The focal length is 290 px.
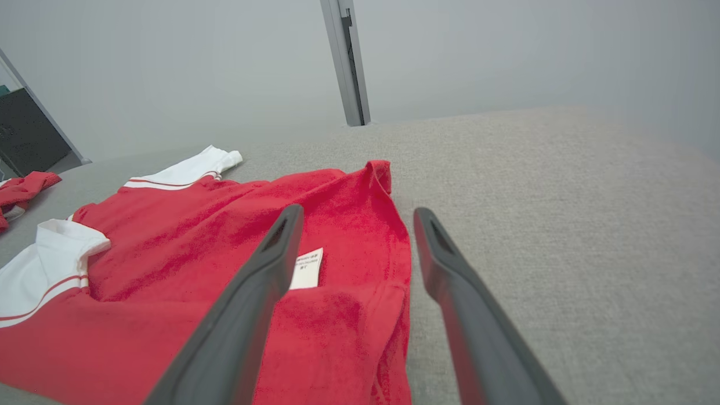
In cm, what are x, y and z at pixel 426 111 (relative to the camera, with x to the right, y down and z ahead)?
(16.3, -22.5, 69.3)

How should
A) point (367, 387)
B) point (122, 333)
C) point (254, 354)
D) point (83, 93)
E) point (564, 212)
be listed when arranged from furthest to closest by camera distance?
point (83, 93) > point (564, 212) > point (122, 333) > point (367, 387) > point (254, 354)

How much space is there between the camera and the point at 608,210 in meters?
0.218

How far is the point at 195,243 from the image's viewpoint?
240mm

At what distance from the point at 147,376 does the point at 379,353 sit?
142mm

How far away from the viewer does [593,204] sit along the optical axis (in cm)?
22.5

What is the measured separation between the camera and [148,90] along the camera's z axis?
0.764m

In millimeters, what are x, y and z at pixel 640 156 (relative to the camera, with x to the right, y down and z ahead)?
(276, -45, 265)

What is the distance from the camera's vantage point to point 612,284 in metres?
0.173

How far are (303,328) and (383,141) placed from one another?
0.861ft

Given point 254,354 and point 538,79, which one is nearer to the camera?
point 254,354

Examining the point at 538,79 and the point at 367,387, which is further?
the point at 538,79

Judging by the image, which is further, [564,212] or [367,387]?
[564,212]

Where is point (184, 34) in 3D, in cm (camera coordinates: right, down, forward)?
(-41.8, -40.0, 65.6)

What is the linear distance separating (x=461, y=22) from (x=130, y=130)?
0.977 metres

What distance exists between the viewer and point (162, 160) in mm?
467

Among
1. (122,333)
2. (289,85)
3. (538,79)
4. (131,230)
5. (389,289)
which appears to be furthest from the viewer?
(289,85)

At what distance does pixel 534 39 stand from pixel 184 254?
2.336 ft

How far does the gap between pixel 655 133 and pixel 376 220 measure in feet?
1.093

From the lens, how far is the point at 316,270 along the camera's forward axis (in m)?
0.195

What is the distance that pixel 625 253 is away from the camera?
18.7 centimetres

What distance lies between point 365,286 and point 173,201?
0.269 m

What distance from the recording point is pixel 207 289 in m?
0.214
